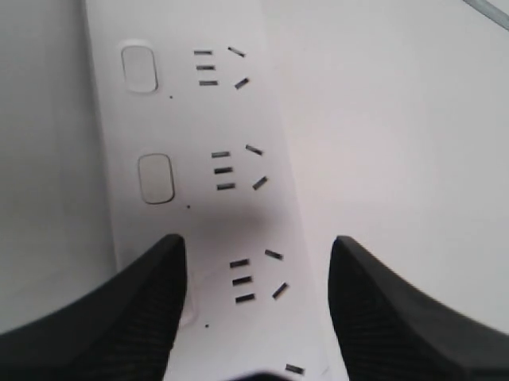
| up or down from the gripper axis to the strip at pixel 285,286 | down |
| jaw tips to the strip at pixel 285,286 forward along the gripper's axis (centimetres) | 3 |
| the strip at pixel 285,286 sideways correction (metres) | right: 0.01 |
